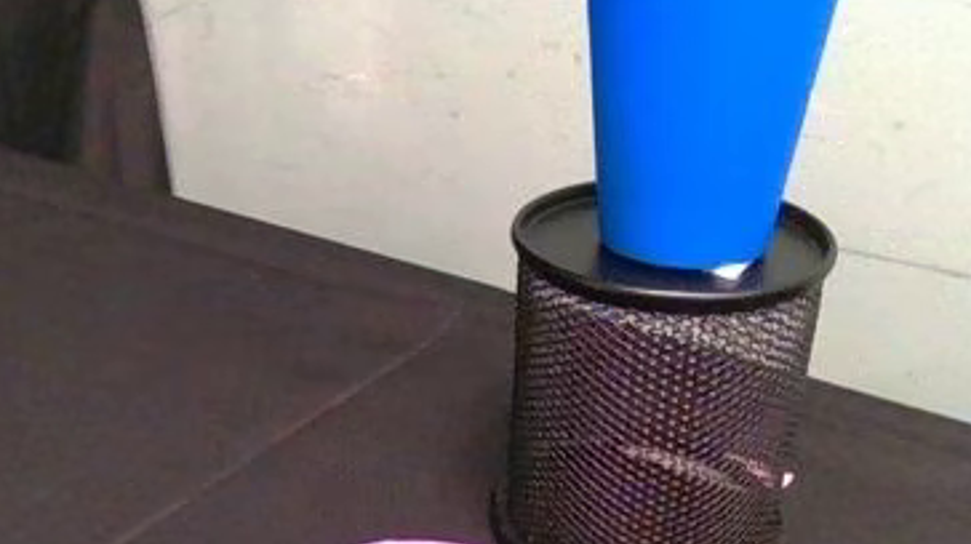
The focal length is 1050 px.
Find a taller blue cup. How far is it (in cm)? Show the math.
Pixel: (713, 1)
Edges: (593, 88), (809, 88)
Span in the image = 809 - 593 = 216 px
True span ≈ 5.0 cm
Distance = focal length * true span / span in the image = 1050 * 5.0 / 216 = 24.3 cm
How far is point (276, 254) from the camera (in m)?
0.542
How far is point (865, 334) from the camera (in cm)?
66.6
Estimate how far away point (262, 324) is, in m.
0.470
